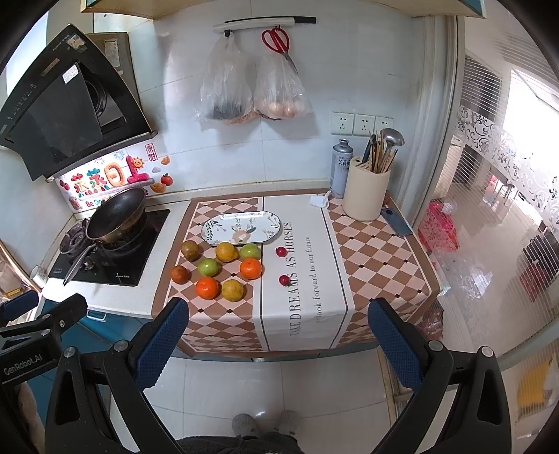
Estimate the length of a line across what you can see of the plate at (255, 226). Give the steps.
Actual size: about 27.9 cm
Opposite edges: (201, 231), (280, 225)
Size in the image = sqrt((280 - 201)^2 + (231 - 225)^2) = 79 px
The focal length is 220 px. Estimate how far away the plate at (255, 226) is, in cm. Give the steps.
Depth = focal length * actual size / size in the image = 220 * 27.9 / 79 = 77.7 cm
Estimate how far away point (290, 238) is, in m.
0.723
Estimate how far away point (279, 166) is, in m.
0.854
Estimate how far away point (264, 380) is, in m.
1.026
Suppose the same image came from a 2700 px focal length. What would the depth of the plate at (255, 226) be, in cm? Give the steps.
Depth = focal length * actual size / size in the image = 2700 * 27.9 / 79 = 953.5 cm
